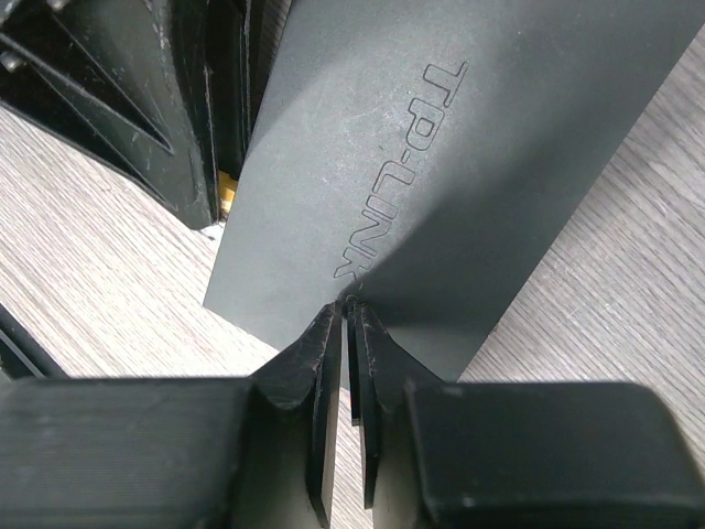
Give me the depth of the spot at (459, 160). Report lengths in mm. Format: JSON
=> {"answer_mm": 126}
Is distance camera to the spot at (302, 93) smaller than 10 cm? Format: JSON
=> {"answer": false}
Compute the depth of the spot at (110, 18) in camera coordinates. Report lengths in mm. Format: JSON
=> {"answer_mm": 105}
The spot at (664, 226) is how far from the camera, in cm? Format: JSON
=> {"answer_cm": 14.0}
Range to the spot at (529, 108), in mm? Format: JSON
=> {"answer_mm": 116}
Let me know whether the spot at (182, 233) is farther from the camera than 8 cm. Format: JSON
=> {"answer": true}
